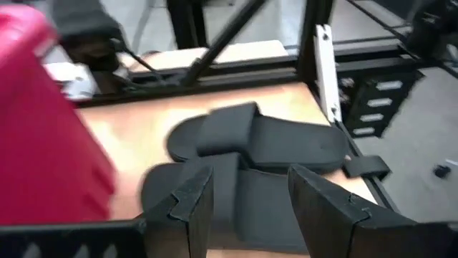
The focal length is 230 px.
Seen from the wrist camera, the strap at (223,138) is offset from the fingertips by 2 cm to the left.
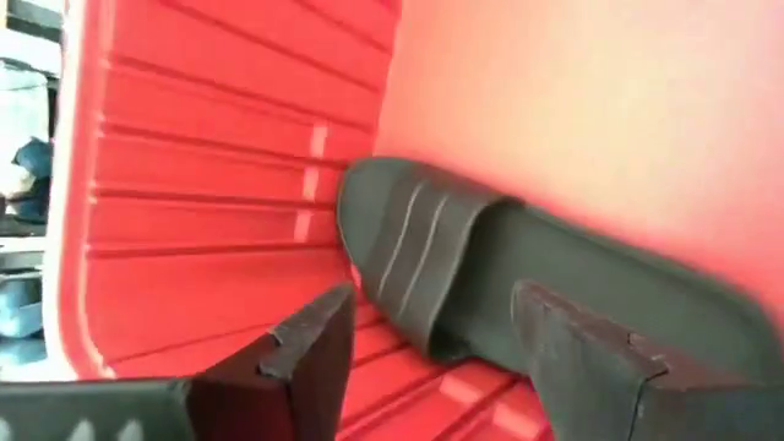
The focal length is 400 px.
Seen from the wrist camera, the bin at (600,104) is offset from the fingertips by 11 cm to the right.
